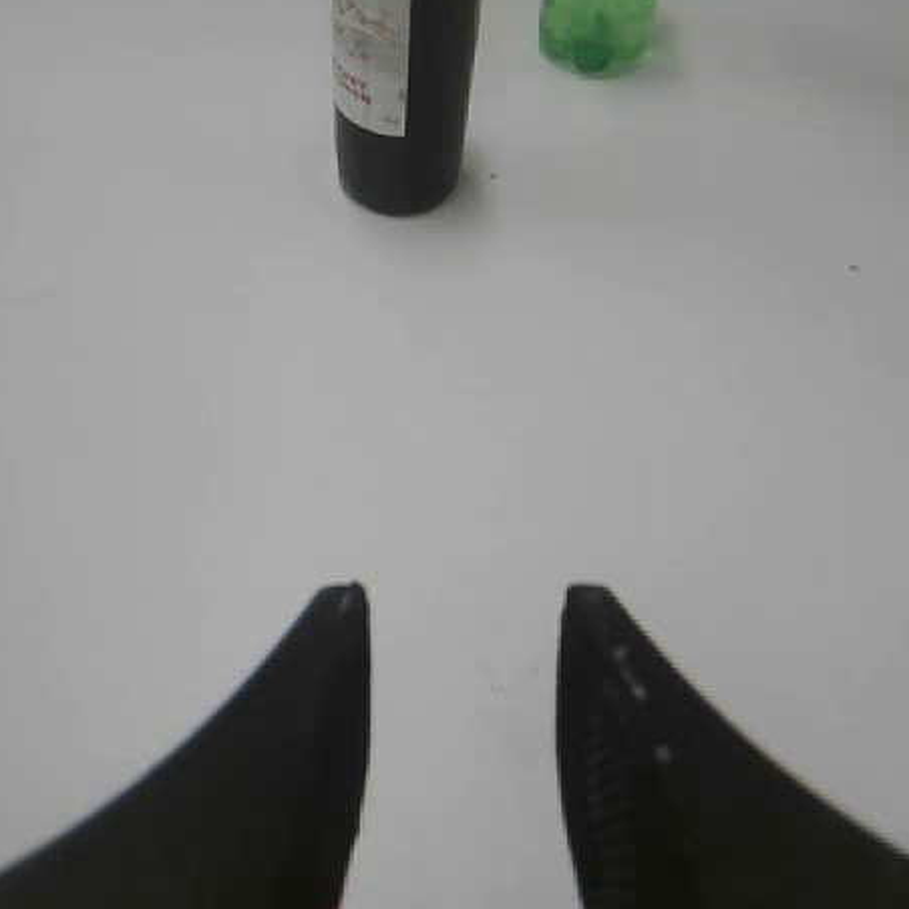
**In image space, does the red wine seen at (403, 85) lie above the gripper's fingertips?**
Yes.

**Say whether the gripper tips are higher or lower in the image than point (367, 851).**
Higher.

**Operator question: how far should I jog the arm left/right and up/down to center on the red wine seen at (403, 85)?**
Left by 23mm / up by 50mm.

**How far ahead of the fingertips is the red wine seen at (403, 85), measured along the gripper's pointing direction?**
320mm.

